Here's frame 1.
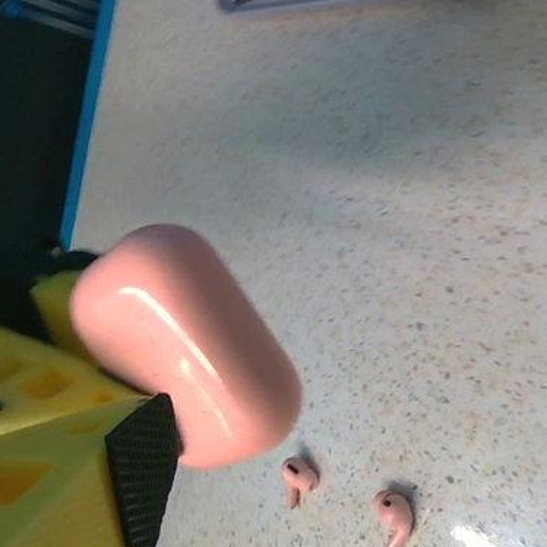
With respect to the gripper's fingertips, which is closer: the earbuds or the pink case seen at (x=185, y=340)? the pink case
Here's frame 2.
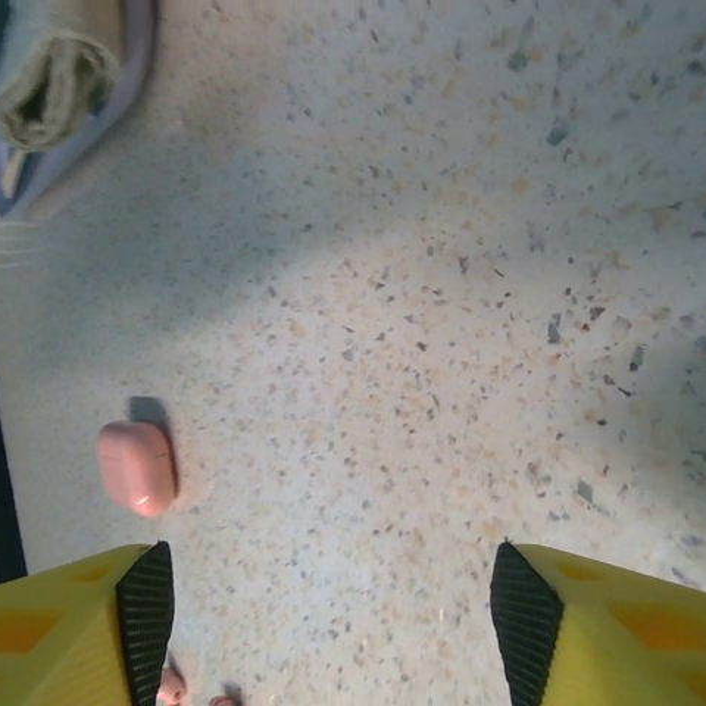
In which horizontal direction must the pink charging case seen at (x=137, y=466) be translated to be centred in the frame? right
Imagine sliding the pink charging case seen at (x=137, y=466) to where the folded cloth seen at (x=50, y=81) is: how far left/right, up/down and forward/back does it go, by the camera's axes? 1.5 centimetres to the left, 15.1 centimetres up, 5.3 centimetres back
